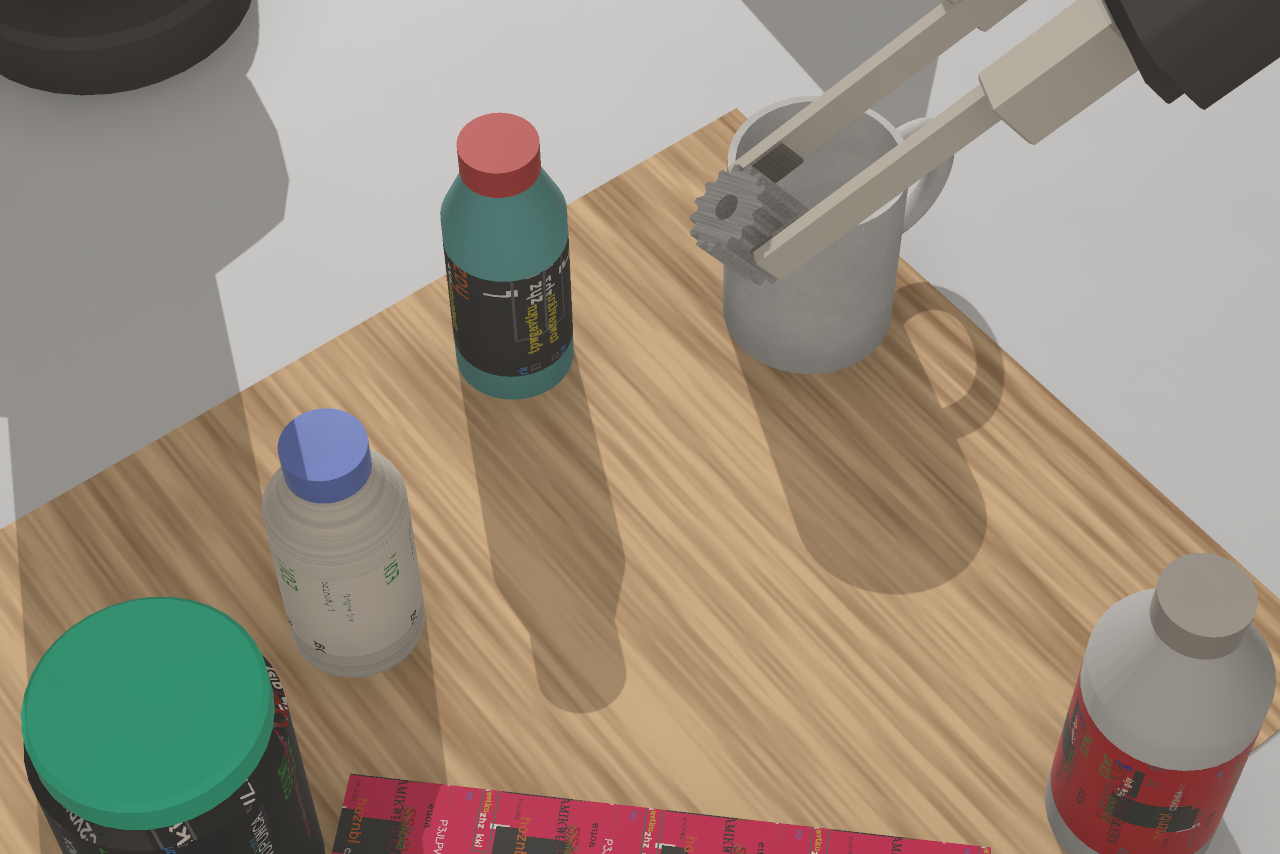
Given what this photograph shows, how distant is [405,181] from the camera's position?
3.210 feet

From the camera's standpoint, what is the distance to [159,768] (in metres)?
0.671

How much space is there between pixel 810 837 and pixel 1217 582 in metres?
0.170

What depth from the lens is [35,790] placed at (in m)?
0.688

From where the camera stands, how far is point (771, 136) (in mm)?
671

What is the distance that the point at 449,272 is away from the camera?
2.839 feet

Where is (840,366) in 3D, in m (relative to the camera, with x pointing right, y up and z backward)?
(0.080, 0.024, -0.914)

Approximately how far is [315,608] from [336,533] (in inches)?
1.68

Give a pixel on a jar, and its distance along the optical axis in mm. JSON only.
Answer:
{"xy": [165, 737], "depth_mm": 677}

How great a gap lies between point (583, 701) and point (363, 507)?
0.118m

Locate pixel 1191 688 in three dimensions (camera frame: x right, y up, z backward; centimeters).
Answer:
(16.8, -8.0, -69.6)

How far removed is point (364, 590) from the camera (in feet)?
2.587

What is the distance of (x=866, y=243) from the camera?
0.857m

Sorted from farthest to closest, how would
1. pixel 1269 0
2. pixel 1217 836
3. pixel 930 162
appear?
pixel 1217 836, pixel 930 162, pixel 1269 0

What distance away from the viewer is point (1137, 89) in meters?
1.008

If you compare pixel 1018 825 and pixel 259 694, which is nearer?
pixel 259 694

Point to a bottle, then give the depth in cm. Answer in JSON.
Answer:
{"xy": [343, 547], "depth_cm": 76.9}

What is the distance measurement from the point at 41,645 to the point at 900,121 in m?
0.427
